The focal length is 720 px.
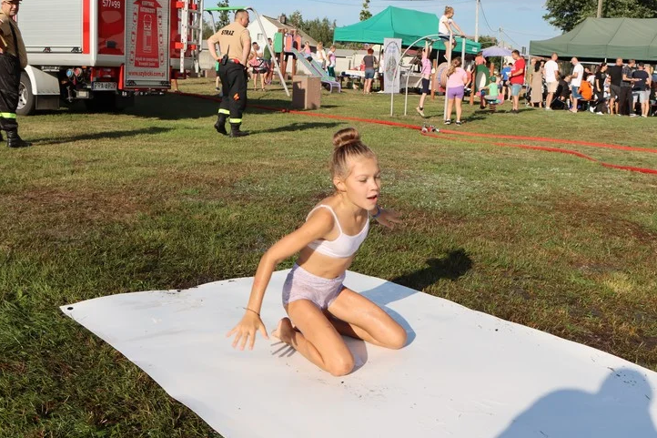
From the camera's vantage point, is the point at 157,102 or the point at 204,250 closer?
the point at 204,250

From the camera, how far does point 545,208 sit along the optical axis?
679cm

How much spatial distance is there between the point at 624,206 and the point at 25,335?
570cm

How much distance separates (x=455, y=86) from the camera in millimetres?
15551

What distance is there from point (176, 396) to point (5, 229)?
9.04ft

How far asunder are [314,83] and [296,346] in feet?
50.2

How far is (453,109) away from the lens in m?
20.1

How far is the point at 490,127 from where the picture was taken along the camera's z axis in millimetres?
15828

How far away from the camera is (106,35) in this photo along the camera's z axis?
12975 millimetres

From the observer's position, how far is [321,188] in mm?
7288

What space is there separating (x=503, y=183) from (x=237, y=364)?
17.8 ft

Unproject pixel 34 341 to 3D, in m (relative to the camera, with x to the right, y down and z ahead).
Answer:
(-1.34, 0.55, 3.40)

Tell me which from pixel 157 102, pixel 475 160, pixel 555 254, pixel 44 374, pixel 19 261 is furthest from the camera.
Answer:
pixel 157 102

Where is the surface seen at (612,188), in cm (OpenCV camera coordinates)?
(326, -35, 805)

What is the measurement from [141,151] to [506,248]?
5.44 meters

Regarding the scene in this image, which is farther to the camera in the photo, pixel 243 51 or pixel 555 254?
pixel 243 51

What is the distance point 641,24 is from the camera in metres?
27.9

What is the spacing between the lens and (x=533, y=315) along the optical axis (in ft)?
13.4

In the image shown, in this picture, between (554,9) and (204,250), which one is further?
(554,9)

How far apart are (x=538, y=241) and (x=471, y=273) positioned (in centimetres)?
104

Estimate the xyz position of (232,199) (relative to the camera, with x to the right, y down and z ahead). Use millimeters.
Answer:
(-860, -174, 6551)

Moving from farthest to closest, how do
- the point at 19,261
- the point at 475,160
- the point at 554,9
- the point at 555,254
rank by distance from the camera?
the point at 554,9
the point at 475,160
the point at 555,254
the point at 19,261

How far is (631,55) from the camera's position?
2677 centimetres
